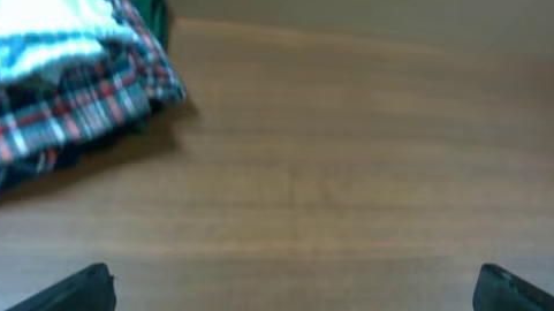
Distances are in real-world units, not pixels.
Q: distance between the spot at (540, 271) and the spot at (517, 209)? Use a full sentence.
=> The spot at (540, 271) and the spot at (517, 209) are 2.9 inches apart.
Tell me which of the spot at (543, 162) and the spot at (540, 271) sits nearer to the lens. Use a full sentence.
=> Between the spot at (540, 271) and the spot at (543, 162), the nearer to the camera turns out to be the spot at (540, 271).
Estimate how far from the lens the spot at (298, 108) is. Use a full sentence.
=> The spot at (298, 108) appears at a camera distance of 17.7 inches.
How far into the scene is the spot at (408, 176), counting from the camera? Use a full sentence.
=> From where the picture was taken, the spot at (408, 176) is about 15.8 inches away.
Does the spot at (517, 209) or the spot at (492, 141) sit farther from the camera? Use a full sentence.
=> Of the spot at (517, 209) and the spot at (492, 141), the one with the larger depth is the spot at (492, 141).
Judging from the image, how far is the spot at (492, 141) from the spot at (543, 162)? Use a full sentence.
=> Between the spot at (492, 141) and the spot at (543, 162), the distance is 2.6 inches.
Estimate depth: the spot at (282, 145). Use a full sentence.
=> Judging by eye, the spot at (282, 145) is 15.9 inches from the camera.
